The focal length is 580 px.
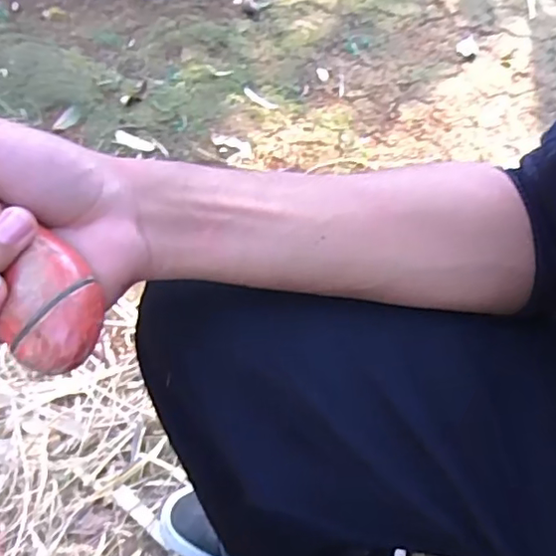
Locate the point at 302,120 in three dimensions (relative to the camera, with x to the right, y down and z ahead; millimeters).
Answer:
(50, -323, 1243)

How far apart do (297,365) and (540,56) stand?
153.3 cm

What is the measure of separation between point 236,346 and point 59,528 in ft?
1.509

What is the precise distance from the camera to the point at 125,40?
1.406 m

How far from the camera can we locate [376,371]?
324 millimetres

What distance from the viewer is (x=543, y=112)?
138.3 centimetres

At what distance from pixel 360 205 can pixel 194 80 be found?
107.6 cm

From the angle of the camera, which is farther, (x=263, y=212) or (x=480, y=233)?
(x=480, y=233)

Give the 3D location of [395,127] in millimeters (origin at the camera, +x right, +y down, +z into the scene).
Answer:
(248, -316, 1281)

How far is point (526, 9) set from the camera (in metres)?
1.736

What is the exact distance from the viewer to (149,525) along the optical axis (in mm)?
650

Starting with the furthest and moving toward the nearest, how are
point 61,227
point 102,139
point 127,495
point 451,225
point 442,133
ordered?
point 442,133
point 102,139
point 127,495
point 451,225
point 61,227

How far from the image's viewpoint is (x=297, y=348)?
0.319m

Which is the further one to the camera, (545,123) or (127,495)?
(545,123)

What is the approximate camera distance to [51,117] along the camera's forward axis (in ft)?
3.663

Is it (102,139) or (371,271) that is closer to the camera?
(371,271)

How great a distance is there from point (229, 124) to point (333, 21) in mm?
545

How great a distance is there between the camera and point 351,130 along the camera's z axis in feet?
4.091

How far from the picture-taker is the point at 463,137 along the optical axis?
128.5 cm

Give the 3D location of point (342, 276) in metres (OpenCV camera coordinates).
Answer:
(0.033, 0.000, 0.300)

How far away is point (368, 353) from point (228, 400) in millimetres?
82

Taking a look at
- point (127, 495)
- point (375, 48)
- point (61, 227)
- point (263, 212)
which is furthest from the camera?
point (375, 48)

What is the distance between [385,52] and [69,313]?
1421mm
